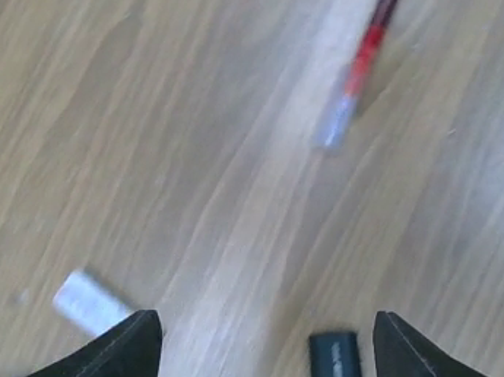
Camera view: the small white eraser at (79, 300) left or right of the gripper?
left
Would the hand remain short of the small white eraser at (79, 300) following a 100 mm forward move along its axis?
nope
